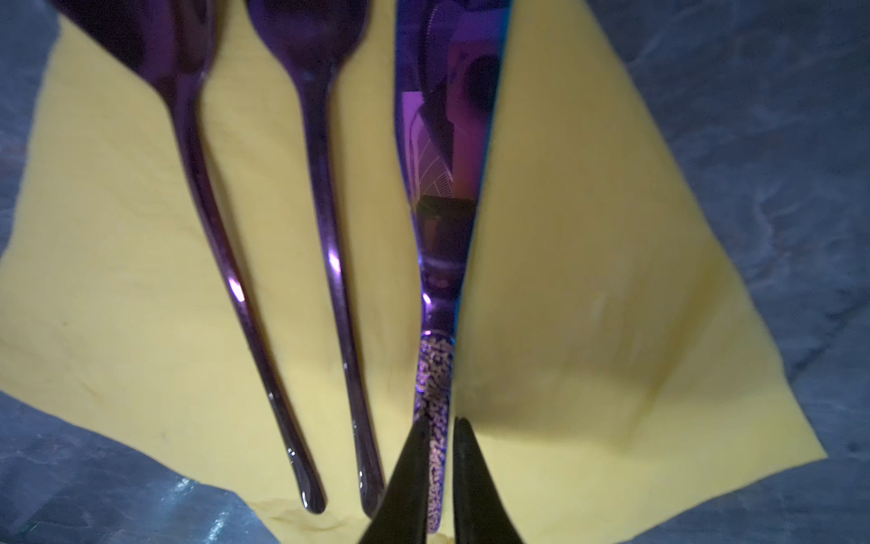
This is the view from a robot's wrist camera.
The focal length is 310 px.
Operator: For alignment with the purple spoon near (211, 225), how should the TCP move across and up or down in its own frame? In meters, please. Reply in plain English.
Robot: To line the gripper up with the purple spoon near (211, 225) in its own frame, it should move 0.055 meters to the left and 0.061 meters up.
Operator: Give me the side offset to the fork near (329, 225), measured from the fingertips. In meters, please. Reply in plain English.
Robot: To be in line with the fork near (329, 225), the fingertips should slide 0.025 meters to the left.
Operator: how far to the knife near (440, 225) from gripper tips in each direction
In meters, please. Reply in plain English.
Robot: Getting the fingertips onto the knife near (440, 225) requires moving 0.001 meters to the right, 0.063 meters up and 0.003 meters forward.
